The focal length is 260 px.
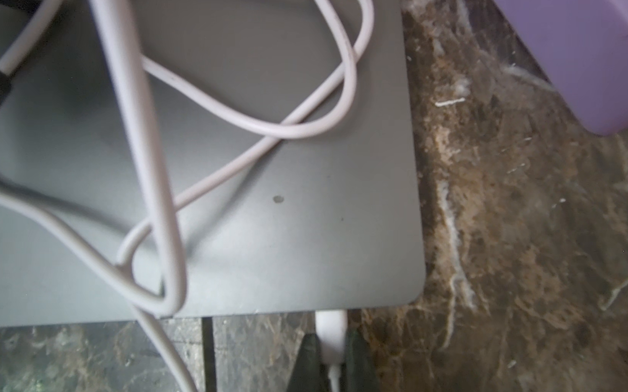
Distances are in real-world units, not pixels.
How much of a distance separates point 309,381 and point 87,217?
9.6 cm

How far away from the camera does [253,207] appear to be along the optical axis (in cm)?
9.4

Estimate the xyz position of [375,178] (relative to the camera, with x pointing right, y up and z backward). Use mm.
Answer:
(23, 6, -91)

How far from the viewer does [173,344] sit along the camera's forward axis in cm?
10.4

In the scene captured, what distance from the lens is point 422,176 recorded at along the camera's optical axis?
10.3 cm

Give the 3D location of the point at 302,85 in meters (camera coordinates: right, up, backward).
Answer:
(-0.004, 0.039, -0.099)

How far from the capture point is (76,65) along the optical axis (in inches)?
4.32

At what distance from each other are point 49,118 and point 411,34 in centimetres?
15.1

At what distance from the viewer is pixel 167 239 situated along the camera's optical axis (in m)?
0.048

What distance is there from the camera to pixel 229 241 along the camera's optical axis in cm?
9.4

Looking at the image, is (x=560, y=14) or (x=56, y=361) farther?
(x=56, y=361)

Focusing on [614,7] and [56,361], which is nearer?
[614,7]

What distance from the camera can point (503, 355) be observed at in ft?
0.297

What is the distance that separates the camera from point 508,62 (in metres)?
0.106

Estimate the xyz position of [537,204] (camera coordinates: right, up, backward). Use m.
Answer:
(0.090, -0.003, -0.097)

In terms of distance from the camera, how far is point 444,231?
9.9 cm

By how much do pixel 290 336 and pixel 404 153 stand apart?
0.257 ft

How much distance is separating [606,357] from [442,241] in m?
0.071

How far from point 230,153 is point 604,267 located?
14.9 cm

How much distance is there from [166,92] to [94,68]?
0.104 feet
